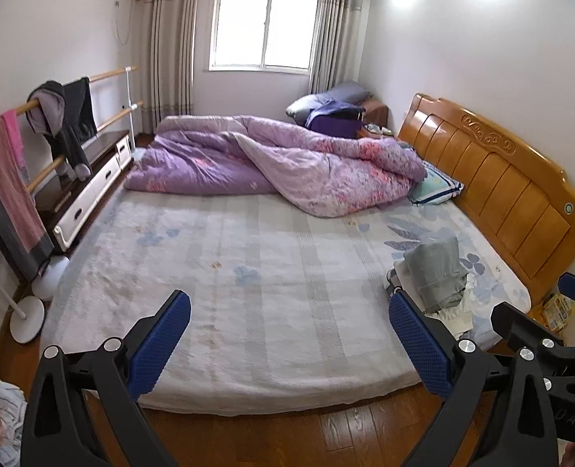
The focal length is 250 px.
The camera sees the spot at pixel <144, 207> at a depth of 1023 mm.
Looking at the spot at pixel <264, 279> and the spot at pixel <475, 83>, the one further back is the spot at pixel <475, 83>.
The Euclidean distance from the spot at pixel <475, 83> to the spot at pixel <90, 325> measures 2436 mm.
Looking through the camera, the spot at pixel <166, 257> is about 831 mm away.
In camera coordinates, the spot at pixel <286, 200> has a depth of 1209 mm.
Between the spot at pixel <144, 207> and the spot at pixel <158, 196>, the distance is 104 mm.
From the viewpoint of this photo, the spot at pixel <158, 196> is 1101 mm away.
